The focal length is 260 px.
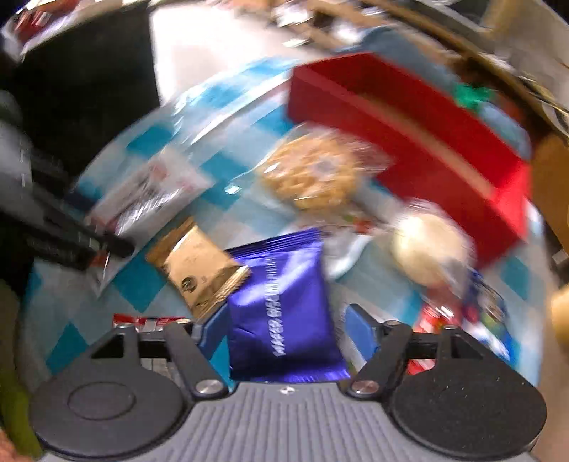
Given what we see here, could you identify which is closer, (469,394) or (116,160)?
(469,394)

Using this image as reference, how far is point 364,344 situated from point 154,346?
0.08m

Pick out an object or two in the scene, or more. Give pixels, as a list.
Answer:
- purple wafer pack (285, 302)

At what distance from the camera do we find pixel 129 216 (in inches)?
8.10

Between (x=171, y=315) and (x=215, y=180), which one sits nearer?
(x=171, y=315)

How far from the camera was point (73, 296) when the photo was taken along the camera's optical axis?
0.621 ft

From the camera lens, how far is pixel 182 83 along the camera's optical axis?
0.78m

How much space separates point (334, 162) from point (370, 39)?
26.7cm

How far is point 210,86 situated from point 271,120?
13.7 cm

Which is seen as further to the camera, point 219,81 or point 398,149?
point 219,81

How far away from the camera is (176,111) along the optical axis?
1.007 ft

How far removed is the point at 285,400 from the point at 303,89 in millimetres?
282

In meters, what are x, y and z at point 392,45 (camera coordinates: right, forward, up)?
(0.162, 0.296, 0.311)

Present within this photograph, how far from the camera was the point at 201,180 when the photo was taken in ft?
0.76

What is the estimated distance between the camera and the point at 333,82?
0.999 feet

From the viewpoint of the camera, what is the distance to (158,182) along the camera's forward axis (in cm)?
22.7

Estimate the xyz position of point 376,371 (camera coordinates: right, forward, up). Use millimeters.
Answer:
(24, 63, -34)

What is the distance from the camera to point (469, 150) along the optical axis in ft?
0.92
